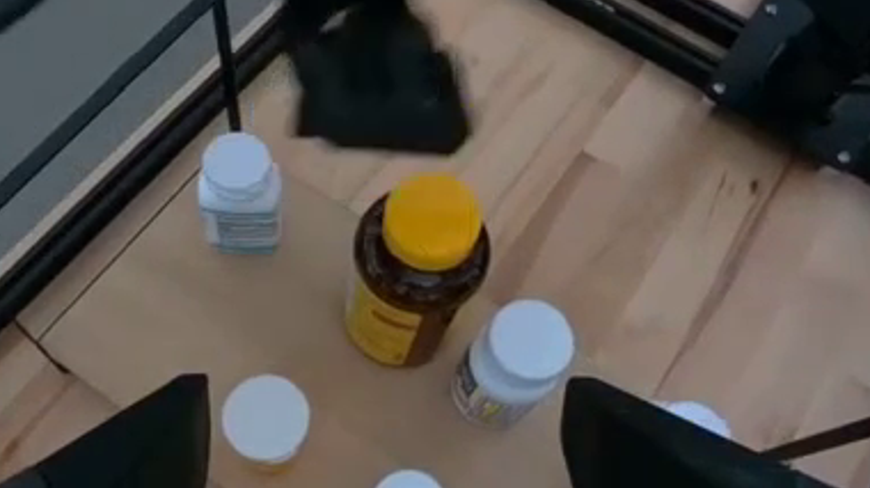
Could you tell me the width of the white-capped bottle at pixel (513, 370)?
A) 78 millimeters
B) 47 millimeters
B

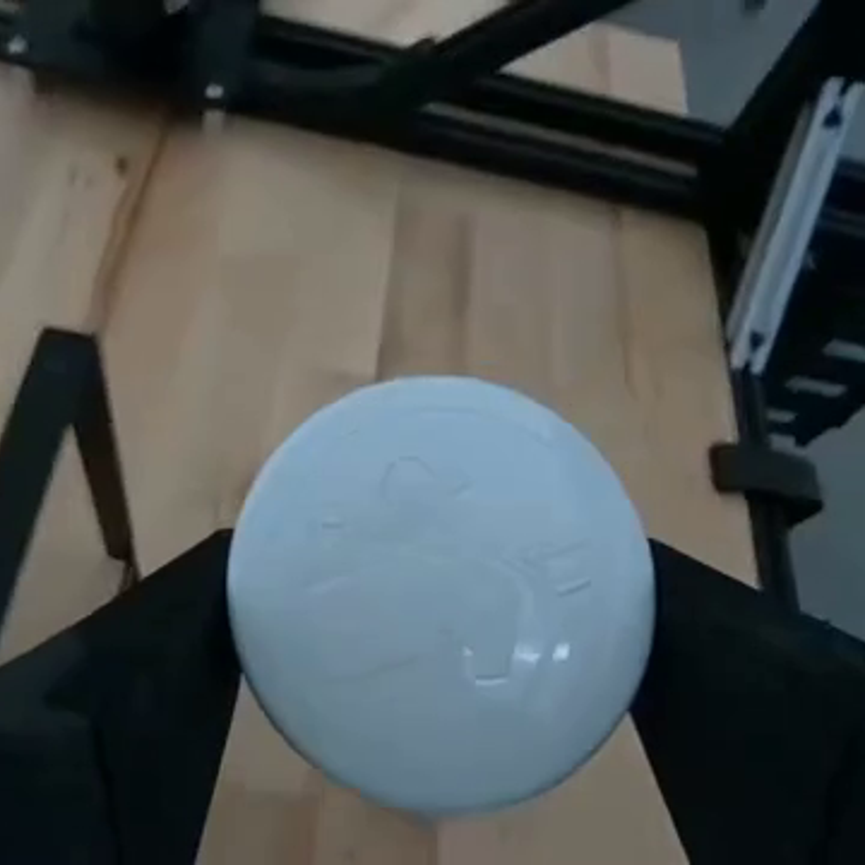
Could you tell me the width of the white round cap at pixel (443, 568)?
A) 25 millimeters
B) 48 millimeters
B

